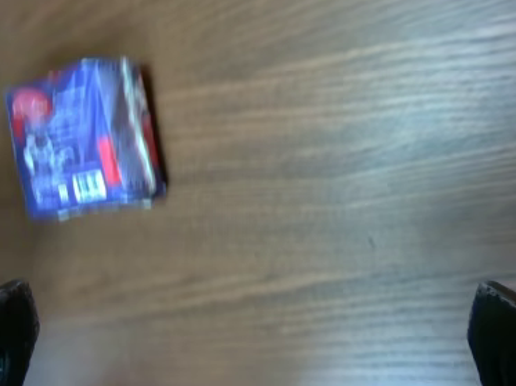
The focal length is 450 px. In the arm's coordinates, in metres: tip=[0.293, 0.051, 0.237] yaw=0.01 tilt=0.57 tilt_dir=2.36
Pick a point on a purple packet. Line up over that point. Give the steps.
Purple packet: pixel (83, 143)
Going straight down, the gripper lands at: (393, 179)
Gap right in the picture ≈ -0.239 m
Gap up in the picture ≈ 0.022 m
Picture right, in the arm's axes = (cos(yaw), sin(yaw)) = (cos(0.01), sin(0.01)) = (1.000, 0.010)
Picture up, in the arm's axes = (-sin(yaw), cos(yaw)) = (-0.010, 1.000)
Move = gap right * picture right + gap up * picture up = -0.239 * (1.000, 0.010) + 0.022 * (-0.010, 1.000) = (-0.239, 0.020) m
Target = tip + move = (0.293, 0.051) + (-0.239, 0.020) = (0.054, 0.071) m
Distance to move = sqrt((-0.239)^2 + 0.020^2) = 0.240 m
Lined up to begin with (within 0.02 m)? 0.240 >= 0.02, so no
